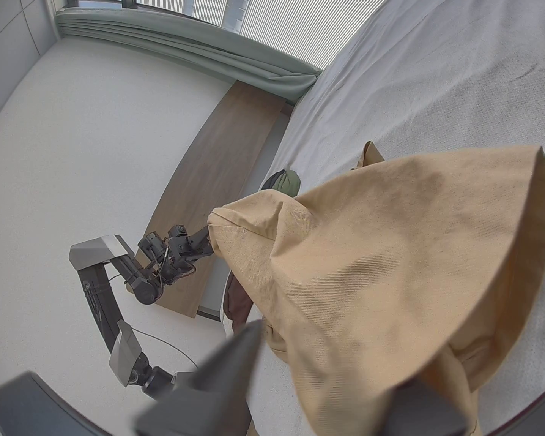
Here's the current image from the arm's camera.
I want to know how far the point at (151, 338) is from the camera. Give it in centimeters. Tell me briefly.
The camera sees the point at (151, 338) at a depth of 85.7 centimeters.
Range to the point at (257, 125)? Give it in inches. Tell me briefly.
The estimated depth of the point at (257, 125) from the camera is 48.1 inches.
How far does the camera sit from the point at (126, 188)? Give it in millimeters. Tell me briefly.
The range from the camera to the point at (126, 188) is 976 millimeters.
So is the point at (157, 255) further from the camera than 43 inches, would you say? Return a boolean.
false
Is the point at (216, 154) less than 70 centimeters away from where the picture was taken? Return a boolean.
false
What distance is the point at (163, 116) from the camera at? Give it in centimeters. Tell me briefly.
The range from the camera to the point at (163, 116) is 110.8 centimeters.
